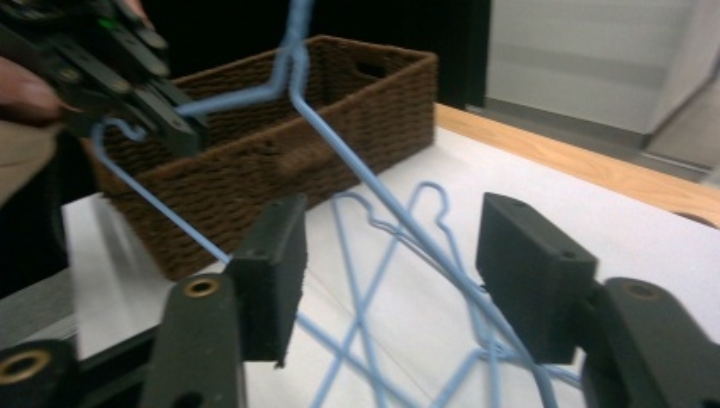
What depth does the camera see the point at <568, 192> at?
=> It's about 392 millimetres away.
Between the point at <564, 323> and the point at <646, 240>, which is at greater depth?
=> The point at <646, 240> is farther.
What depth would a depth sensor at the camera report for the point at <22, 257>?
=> That's 1127 millimetres.
